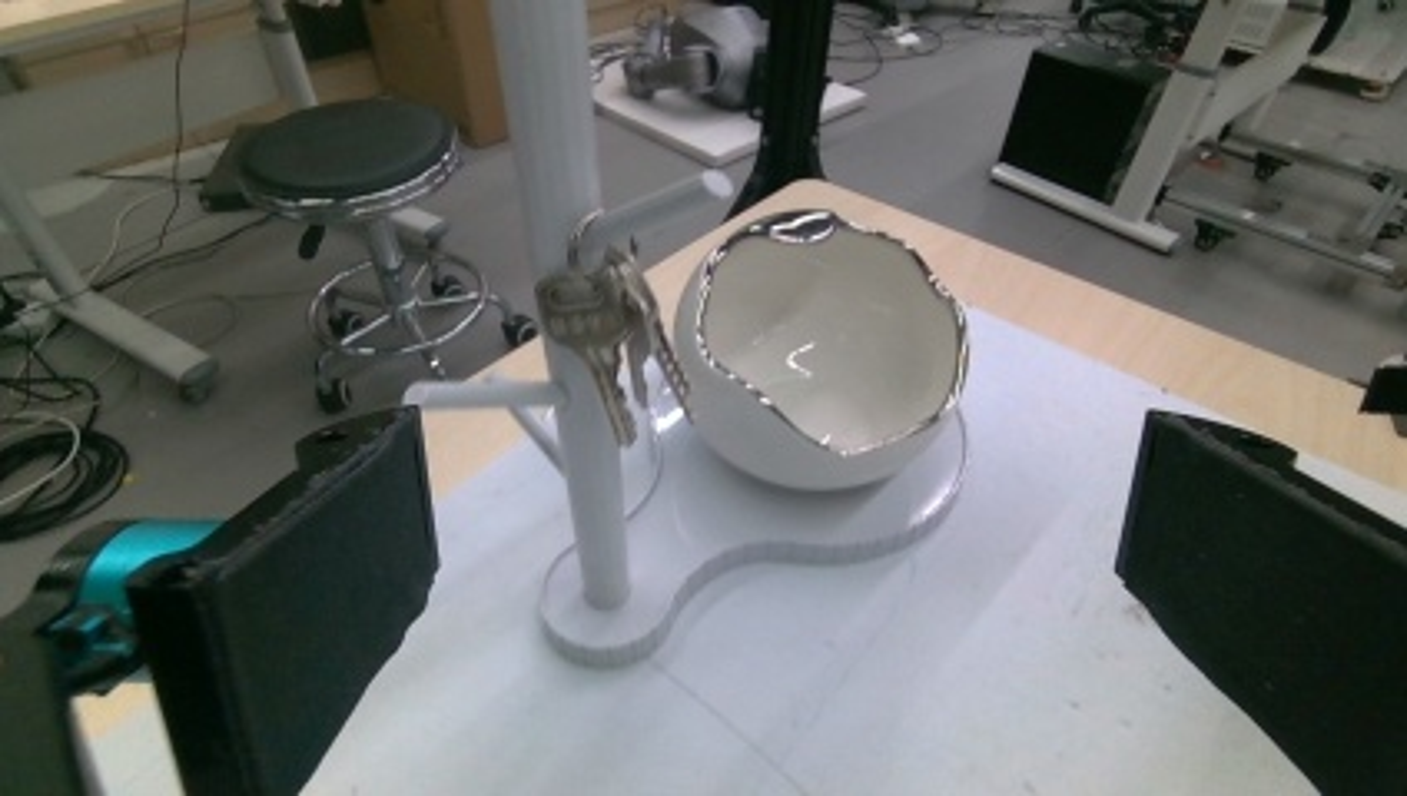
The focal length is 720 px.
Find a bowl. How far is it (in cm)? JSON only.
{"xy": [817, 320], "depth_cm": 37.1}
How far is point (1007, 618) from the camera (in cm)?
31.8
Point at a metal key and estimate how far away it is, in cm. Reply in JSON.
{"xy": [582, 313], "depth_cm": 18.6}
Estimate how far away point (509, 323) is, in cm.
141.4
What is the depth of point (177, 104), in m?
1.48
